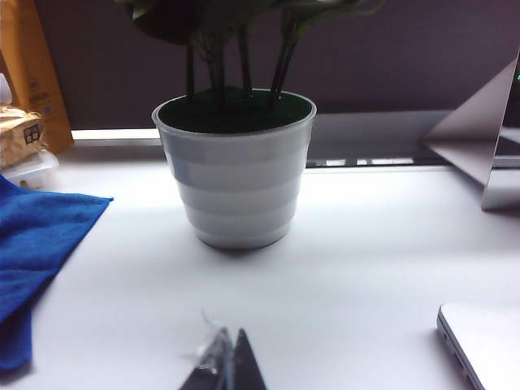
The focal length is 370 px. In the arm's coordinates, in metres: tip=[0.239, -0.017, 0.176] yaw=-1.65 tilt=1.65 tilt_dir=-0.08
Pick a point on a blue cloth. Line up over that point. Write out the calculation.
Blue cloth: at (44, 225)
Going straight down, the gripper lands: below the picture
Offset right in the picture ≈ -0.259 m
Offset up in the picture ≈ 0.304 m
Picture right, in the arm's axes = (cos(yaw), sin(yaw)) = (cos(-1.65), sin(-1.65)) = (-0.079, -0.997)
Picture up, in the arm's axes = (-sin(yaw), cos(yaw)) = (0.997, -0.079)
Move = offset right × picture right + offset up × picture up = -0.259 × (-0.079, -0.997) + 0.304 × (0.997, -0.079) = (0.324, 0.234) m
Goal = tip + move = (0.239, -0.017) + (0.324, 0.234) = (0.563, 0.217) m
Distance to move = √(0.324² + 0.234²) = 0.400 m
Lined up already (within 0.02 m)? 0.400 ≥ 0.02, so no
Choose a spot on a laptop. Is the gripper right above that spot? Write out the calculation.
Laptop: at (481, 336)
Going straight down, the gripper lands: below the picture
Offset right in the picture ≈ 0.150 m
Offset up in the picture ≈ 0.123 m
Picture right, in the arm's axes = (cos(yaw), sin(yaw)) = (cos(-1.65), sin(-1.65)) = (-0.079, -0.997)
Picture up, in the arm's axes = (-sin(yaw), cos(yaw)) = (0.997, -0.079)
Move = offset right × picture right + offset up × picture up = 0.150 × (-0.079, -0.997) + 0.123 × (0.997, -0.079) = (0.111, -0.159) m
Goal = tip + move = (0.239, -0.017) + (0.111, -0.159) = (0.350, -0.176) m
Distance to move = √(0.111² + (-0.159)²) = 0.194 m
Lined up (within 0.02 m)? 0.194 ≥ 0.02, so no
